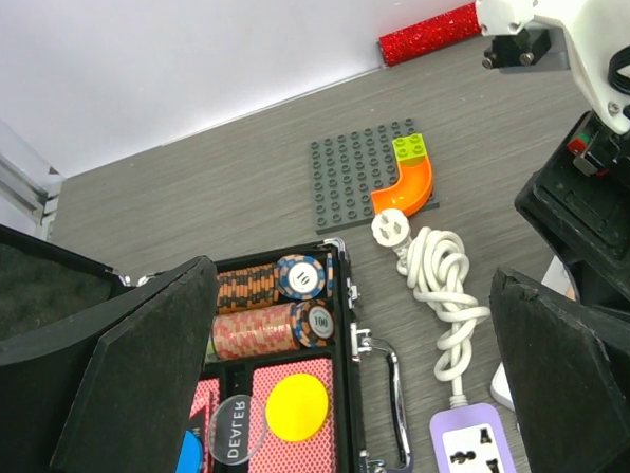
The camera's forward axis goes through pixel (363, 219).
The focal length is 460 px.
Give me the position of the purple power strip, taking the gripper's closed fingertip point as the reference, in mm along the camera axes (x forward, y left, z up).
=> 167, -82, -117
In mm, what are the coordinates of the white plug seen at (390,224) in a camera-aligned frame (x forward, y left, z up) whose origin is the gripper's fingertip point?
=> 256, -27, 14
